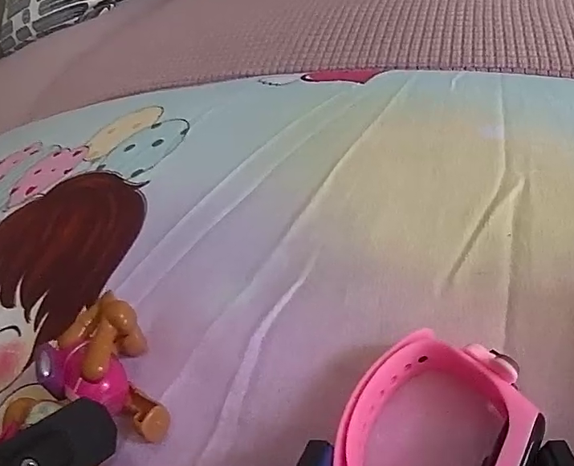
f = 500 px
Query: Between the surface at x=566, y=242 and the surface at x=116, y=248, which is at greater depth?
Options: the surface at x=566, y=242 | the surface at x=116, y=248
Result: the surface at x=116, y=248
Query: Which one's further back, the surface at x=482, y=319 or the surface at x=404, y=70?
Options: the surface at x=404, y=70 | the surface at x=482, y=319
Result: the surface at x=404, y=70
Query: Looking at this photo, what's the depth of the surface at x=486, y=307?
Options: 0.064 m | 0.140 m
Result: 0.140 m
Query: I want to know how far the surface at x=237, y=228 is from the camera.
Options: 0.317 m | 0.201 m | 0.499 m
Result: 0.201 m
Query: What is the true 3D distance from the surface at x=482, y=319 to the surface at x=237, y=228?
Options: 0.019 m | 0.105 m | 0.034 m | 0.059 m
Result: 0.105 m
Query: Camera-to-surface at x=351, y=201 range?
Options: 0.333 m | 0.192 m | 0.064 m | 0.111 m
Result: 0.192 m
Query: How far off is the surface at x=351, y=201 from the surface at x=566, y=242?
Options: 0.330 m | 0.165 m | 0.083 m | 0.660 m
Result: 0.083 m
